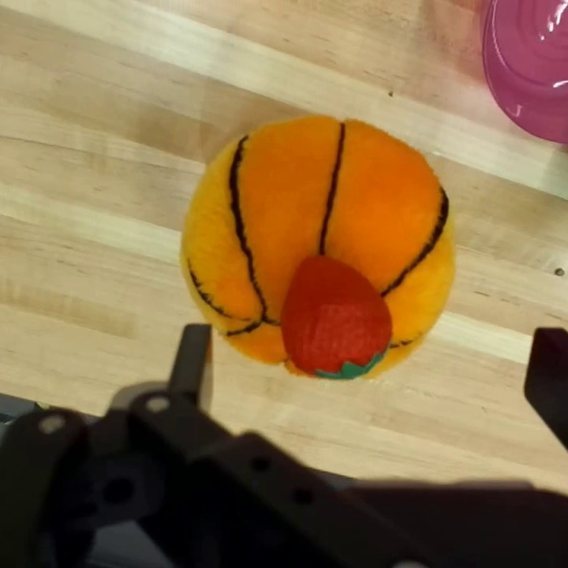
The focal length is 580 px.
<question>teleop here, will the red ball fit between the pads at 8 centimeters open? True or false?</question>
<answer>True</answer>
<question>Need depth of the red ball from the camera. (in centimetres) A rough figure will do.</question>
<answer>22 centimeters</answer>
